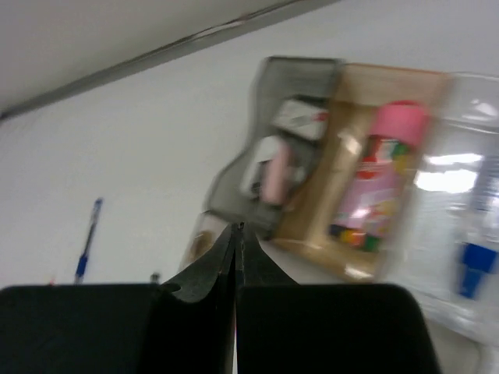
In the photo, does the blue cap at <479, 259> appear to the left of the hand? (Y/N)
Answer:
N.
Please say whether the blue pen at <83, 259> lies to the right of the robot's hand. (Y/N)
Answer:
N.
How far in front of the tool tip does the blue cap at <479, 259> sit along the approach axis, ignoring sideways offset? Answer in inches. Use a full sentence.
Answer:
The gripper's remaining advance to be level with the blue cap at <479, 259> is 1.0 in.
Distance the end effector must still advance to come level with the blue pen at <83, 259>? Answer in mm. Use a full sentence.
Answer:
Only counting the approach direction, the blue pen at <83, 259> is forward of the fingertip plane by 130 mm.
